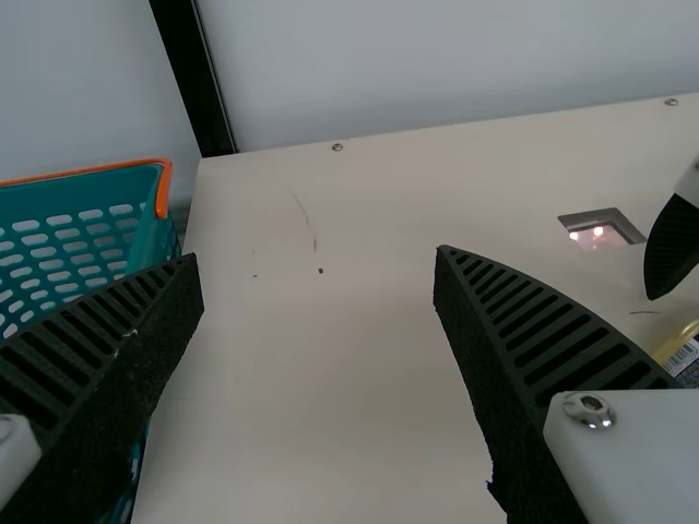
The surface at (495, 94) appears at a camera distance of 57.8 centimeters.
The direct distance between the surface at (495, 94) and the surface at (309, 435) works out to 50.3 centimeters.
Relative to the camera, the surface at (512, 355) sits at a depth of 8.7 centimeters.
In camera coordinates, the surface at (412, 103) has a depth of 57.0 centimeters.
The vector from the surface at (596, 450) to the surface at (544, 150) has a length of 50.0 centimeters.
